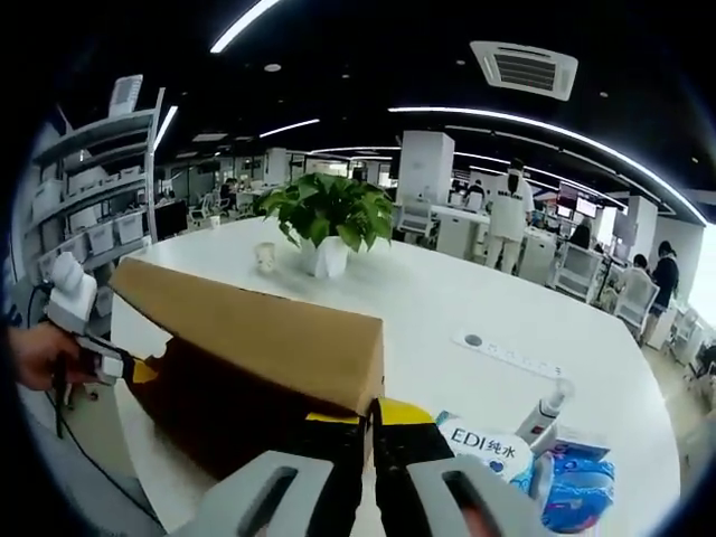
[request] Camera distance of point (177, 252)?
(A) 514 mm
(B) 825 mm
[reply] B
[request] Estimate, in the real 3D scene, the distance from point (177, 252) to point (528, 401).
(A) 1338 mm
(B) 2591 mm
(C) 691 mm
(D) 357 mm
[reply] A
[request] What distance is point (461, 429) from the camera at?
(A) 208 mm
(B) 309 mm
(C) 460 mm
[reply] A
[request] how far is point (461, 429) from point (529, 301) in real life
(A) 313 mm
(B) 1320 mm
(C) 643 mm
[reply] C
[request] Compute the depth of point (528, 401) in camera coordinates.
(A) 800 mm
(B) 303 mm
(C) 493 mm
(D) 187 mm
[reply] B
[request] What is the distance between the camera and point (519, 269)?
(A) 5269 mm
(B) 2610 mm
[reply] B
[request] How much is the distance from point (403, 364) to point (510, 246)?
(A) 4906 mm
(B) 2631 mm
[reply] B
